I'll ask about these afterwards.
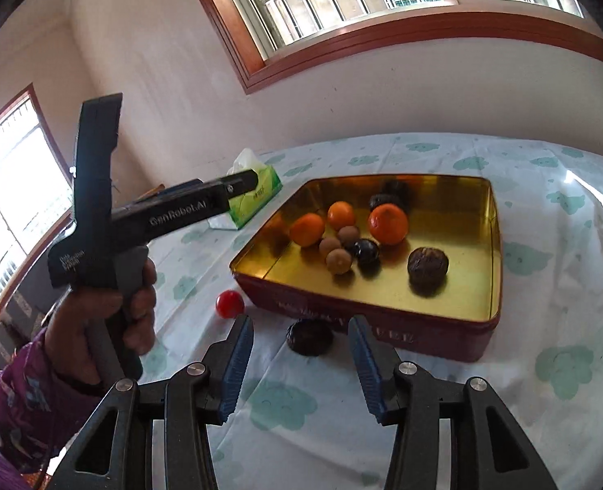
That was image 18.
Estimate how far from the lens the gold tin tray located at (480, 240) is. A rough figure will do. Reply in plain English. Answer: The picture puts the gold tin tray located at (480, 240) at a depth of 21 centimeters.
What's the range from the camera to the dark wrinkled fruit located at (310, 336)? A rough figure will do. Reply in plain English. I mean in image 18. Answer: The camera is separated from the dark wrinkled fruit located at (310, 336) by 18 centimeters.
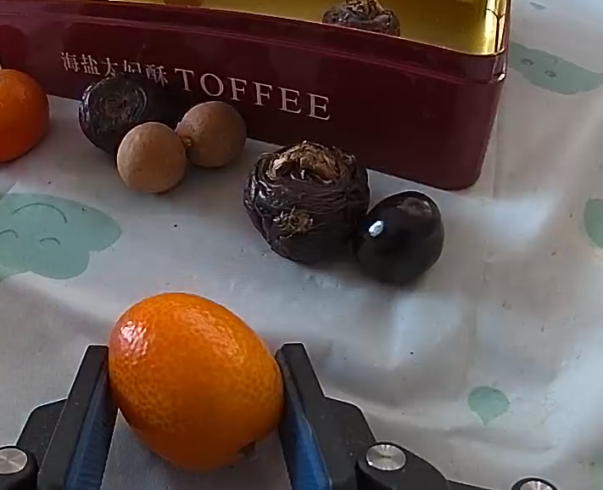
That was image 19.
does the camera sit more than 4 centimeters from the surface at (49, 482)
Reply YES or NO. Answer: YES
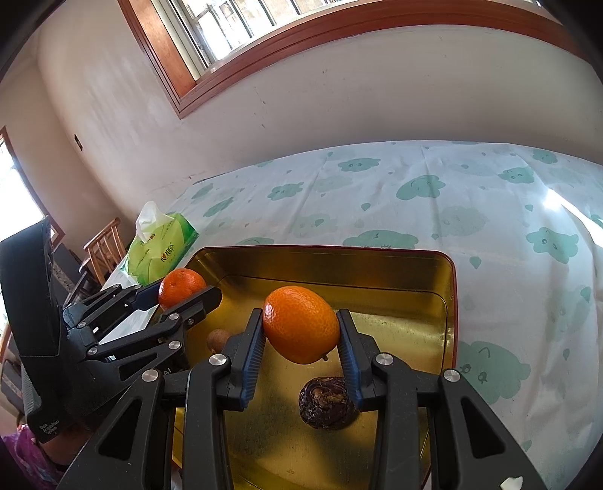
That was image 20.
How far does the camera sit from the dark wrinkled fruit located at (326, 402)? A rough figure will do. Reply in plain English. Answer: The picture puts the dark wrinkled fruit located at (326, 402) at a depth of 11 centimeters.
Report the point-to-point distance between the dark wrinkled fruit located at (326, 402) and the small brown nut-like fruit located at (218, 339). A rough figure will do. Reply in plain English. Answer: The dark wrinkled fruit located at (326, 402) and the small brown nut-like fruit located at (218, 339) are 11 centimeters apart.
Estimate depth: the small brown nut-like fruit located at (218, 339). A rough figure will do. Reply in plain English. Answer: Measured from the camera, the small brown nut-like fruit located at (218, 339) is 18 centimeters away.
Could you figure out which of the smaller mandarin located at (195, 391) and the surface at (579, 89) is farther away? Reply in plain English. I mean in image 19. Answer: Between the smaller mandarin located at (195, 391) and the surface at (579, 89), the one lying at greater depth is the surface at (579, 89).
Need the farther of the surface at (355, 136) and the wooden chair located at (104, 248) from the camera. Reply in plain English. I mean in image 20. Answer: As for the surface at (355, 136) and the wooden chair located at (104, 248), the farther away is the wooden chair located at (104, 248).
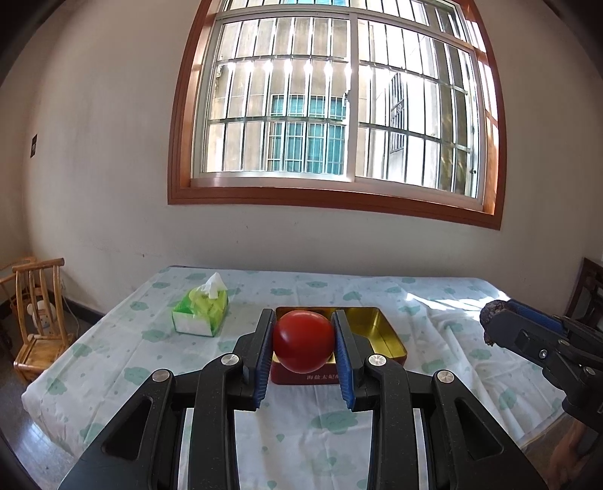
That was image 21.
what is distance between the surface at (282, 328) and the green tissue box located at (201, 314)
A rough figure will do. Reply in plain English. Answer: The real-world distance between the surface at (282, 328) and the green tissue box located at (201, 314) is approximately 39 centimeters.
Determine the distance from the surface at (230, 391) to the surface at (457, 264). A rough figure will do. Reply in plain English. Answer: The surface at (457, 264) lies at a distance from the surface at (230, 391) of about 110 centimeters.
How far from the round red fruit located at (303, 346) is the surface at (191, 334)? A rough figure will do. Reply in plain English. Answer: Straight-line distance, the surface at (191, 334) to the round red fruit located at (303, 346): 43 centimeters.
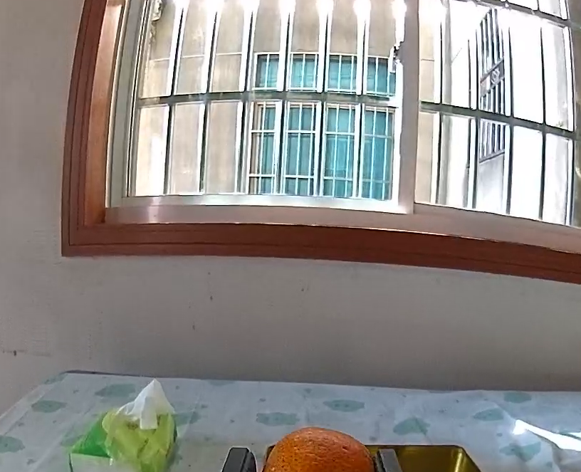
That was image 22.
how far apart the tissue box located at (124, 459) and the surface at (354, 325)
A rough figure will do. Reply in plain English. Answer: The actual distance between the tissue box located at (124, 459) and the surface at (354, 325) is close to 57 centimeters.
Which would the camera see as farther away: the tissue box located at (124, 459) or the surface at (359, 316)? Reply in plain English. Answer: When the tissue box located at (124, 459) and the surface at (359, 316) are compared by camera distance, the farther is the surface at (359, 316).
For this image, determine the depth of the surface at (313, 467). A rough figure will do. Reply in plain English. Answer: In camera coordinates, the surface at (313, 467) has a depth of 9 centimeters.
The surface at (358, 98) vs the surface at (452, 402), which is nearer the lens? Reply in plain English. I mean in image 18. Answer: For the surface at (358, 98) versus the surface at (452, 402), closer to the camera is the surface at (452, 402).
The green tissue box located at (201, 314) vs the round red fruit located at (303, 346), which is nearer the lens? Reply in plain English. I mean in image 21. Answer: Checking the green tissue box located at (201, 314) against the round red fruit located at (303, 346), the one with less depth is the round red fruit.
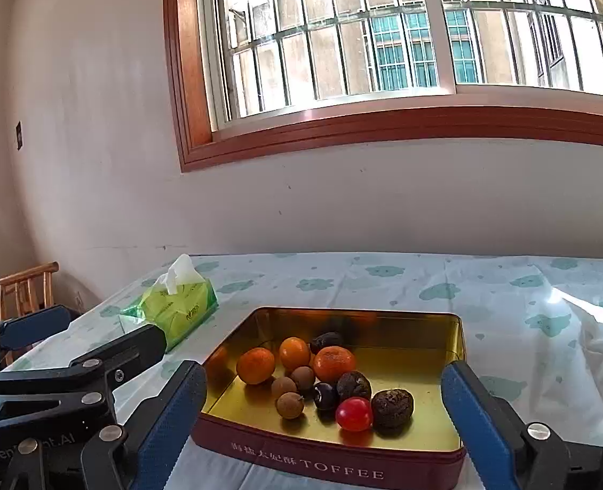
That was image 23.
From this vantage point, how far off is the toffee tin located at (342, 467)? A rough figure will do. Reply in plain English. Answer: The distance between the camera and the toffee tin located at (342, 467) comes out to 19 centimeters.
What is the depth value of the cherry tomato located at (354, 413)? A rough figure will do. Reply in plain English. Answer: Looking through the camera, the cherry tomato located at (354, 413) is about 24 centimeters away.
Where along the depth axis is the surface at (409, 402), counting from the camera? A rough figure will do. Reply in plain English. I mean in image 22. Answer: The camera sees the surface at (409, 402) at a depth of 69 centimeters.
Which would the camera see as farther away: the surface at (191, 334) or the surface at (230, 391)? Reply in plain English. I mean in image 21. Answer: Measured from the camera, the farther of the surface at (191, 334) and the surface at (230, 391) is the surface at (191, 334).
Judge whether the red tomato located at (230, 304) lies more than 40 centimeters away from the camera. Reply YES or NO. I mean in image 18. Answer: NO
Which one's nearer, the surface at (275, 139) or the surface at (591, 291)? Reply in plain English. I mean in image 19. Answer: Of the surface at (275, 139) and the surface at (591, 291), the lower depth value goes to the surface at (591, 291).
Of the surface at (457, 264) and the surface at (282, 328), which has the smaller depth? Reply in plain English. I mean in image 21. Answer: Checking the surface at (457, 264) against the surface at (282, 328), the one with less depth is the surface at (282, 328).
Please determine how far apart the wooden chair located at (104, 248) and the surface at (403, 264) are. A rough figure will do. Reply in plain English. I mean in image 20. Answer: Measured point to point, the wooden chair located at (104, 248) and the surface at (403, 264) are 145 centimeters apart.
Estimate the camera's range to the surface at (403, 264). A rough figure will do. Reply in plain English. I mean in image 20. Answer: The surface at (403, 264) is at a depth of 14 centimeters.
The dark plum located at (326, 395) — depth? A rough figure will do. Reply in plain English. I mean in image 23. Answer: The z-distance from the camera to the dark plum located at (326, 395) is 27 centimeters.
